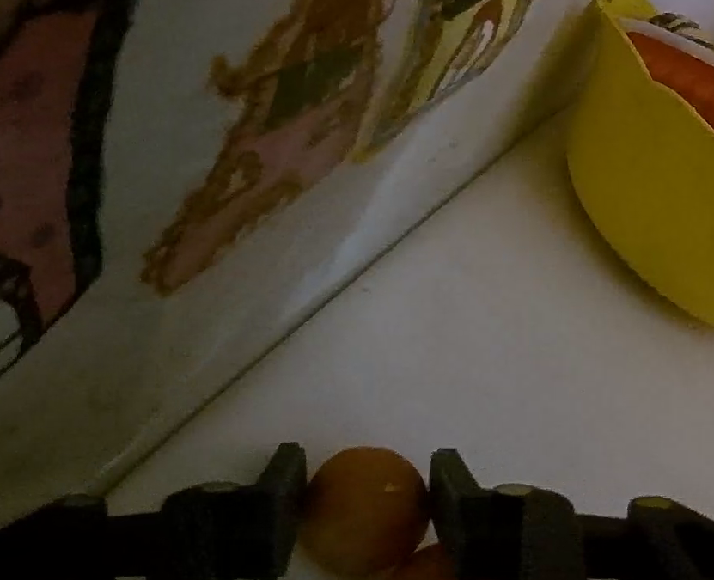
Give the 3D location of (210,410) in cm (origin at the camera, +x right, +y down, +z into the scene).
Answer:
(-4.1, 3.4, 17.4)

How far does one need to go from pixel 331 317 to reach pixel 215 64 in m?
0.15

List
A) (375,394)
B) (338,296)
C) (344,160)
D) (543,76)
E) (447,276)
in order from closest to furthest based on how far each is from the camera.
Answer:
1. (344,160)
2. (375,394)
3. (338,296)
4. (447,276)
5. (543,76)

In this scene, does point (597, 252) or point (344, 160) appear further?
point (597, 252)

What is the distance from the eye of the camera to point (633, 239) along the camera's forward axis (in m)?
0.27

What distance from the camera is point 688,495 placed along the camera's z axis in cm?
21.7

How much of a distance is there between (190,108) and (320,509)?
0.11 meters

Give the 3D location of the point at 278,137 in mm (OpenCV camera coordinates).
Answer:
(-11, -21, 87)

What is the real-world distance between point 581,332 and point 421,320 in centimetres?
7.6

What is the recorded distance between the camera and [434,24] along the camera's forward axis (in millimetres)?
110

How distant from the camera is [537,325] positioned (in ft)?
0.82

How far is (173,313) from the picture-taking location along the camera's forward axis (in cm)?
10.0

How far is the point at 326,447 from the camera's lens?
18.0 centimetres

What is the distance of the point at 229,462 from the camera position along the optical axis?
165 mm

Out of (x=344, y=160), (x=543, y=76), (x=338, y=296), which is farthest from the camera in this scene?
(x=543, y=76)

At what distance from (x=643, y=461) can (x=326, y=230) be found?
0.16 m

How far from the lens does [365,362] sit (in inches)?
8.16

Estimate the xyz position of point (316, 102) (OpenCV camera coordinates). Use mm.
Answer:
(-6, -27, 89)

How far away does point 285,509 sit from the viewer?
4.69 inches

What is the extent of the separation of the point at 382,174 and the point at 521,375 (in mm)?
107

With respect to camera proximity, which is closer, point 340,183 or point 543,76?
point 340,183

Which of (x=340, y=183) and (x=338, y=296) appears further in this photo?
(x=338, y=296)

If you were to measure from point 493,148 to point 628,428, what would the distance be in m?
0.15
